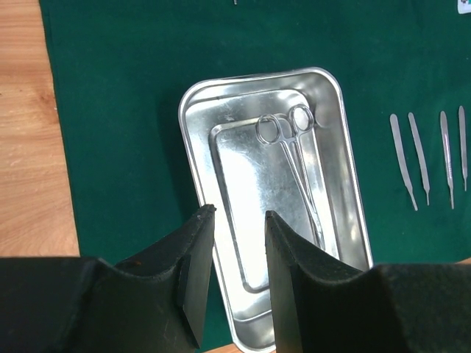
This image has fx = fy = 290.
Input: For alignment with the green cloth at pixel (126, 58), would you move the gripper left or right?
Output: Left
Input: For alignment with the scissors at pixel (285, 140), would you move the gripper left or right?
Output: Right
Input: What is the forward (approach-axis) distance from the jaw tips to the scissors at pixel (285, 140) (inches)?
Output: 5.7 inches
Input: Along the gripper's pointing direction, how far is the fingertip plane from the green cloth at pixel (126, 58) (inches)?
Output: 6.1 inches
